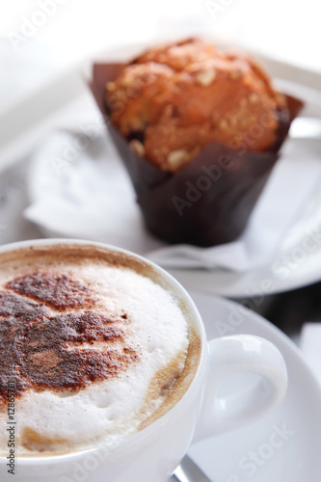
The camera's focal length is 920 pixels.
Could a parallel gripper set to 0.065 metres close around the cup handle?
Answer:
yes
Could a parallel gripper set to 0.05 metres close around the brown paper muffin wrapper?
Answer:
no
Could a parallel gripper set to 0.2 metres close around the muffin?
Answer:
yes
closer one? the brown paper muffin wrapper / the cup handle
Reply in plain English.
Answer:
In this photo, of the brown paper muffin wrapper and the cup handle, the one closer to the camera is the cup handle.
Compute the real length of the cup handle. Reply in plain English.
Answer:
The physical length of the cup handle comes to roughly 0.040 metres.
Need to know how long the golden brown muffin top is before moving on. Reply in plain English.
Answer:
Along its longest axis, the golden brown muffin top measures 0.079 metres.
